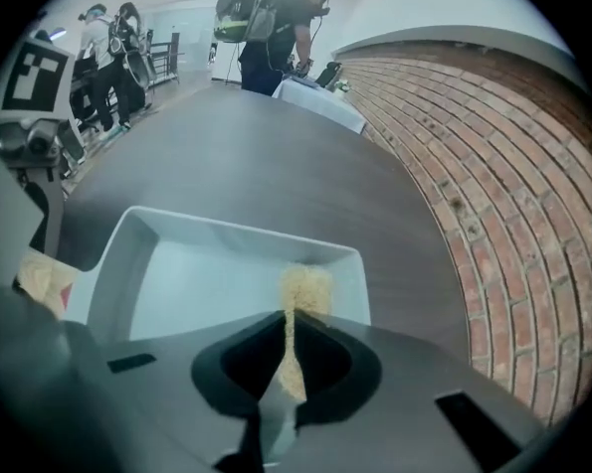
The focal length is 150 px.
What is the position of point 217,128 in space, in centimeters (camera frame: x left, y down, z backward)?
(13.9, -19.5, -21.6)

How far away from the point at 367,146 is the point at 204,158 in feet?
1.66

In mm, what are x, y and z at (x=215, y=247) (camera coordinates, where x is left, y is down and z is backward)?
(72, 10, -123)

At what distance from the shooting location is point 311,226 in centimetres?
18.3

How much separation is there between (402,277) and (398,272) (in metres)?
0.01

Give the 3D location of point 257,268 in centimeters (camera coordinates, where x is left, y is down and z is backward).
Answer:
(3.6, 3.0, -13.4)

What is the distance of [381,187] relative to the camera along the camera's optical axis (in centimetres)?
32.1

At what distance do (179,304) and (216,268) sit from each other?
0.04 m

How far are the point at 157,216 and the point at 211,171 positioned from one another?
10.8cm

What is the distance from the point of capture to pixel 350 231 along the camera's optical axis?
205 mm

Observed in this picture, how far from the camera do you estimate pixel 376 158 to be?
16.54 inches

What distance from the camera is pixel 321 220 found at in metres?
0.19

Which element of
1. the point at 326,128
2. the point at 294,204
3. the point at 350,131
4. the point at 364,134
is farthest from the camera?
the point at 364,134

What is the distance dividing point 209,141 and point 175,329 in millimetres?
252

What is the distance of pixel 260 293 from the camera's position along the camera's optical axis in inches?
4.89

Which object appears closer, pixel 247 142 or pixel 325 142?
pixel 247 142

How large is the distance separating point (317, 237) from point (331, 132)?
377 millimetres

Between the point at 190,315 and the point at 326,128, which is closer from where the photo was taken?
the point at 190,315

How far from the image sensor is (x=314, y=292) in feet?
0.38

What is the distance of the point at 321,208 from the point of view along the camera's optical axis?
205mm

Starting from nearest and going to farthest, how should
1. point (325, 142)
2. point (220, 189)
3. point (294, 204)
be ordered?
point (220, 189) < point (294, 204) < point (325, 142)

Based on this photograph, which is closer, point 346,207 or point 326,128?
point 346,207

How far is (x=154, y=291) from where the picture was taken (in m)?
0.09
